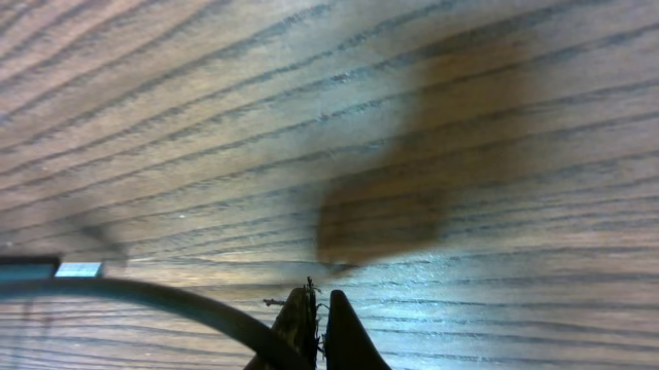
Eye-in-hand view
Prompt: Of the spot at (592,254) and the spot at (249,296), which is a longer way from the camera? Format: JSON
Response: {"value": "spot at (249,296)"}

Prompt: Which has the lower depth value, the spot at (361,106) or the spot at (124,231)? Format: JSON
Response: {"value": "spot at (361,106)"}

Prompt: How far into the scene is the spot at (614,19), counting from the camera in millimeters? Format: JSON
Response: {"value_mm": 69}

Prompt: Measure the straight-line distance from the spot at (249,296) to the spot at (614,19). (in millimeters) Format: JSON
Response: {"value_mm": 126}

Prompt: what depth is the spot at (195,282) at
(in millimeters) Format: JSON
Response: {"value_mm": 124}

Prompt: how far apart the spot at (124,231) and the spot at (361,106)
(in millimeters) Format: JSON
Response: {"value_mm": 100}

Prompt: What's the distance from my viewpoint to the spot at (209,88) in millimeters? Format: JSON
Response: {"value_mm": 96}

